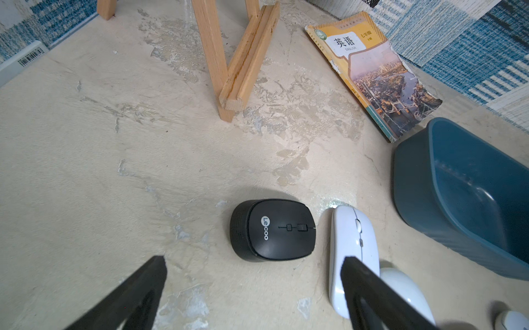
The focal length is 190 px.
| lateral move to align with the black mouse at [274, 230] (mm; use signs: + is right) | 18 |
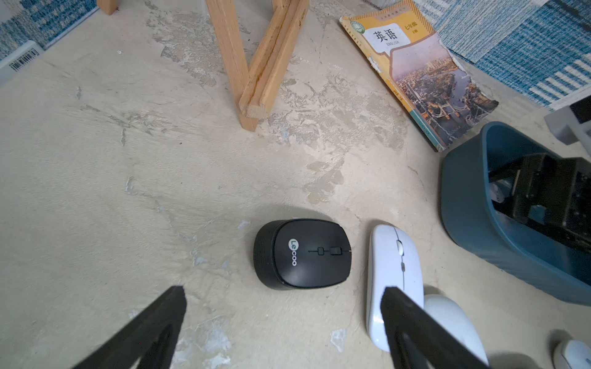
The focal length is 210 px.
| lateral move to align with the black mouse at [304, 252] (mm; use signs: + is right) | 16 |
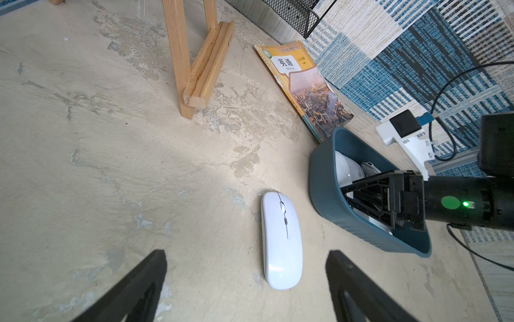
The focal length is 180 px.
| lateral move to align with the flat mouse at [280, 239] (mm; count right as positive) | 38 |
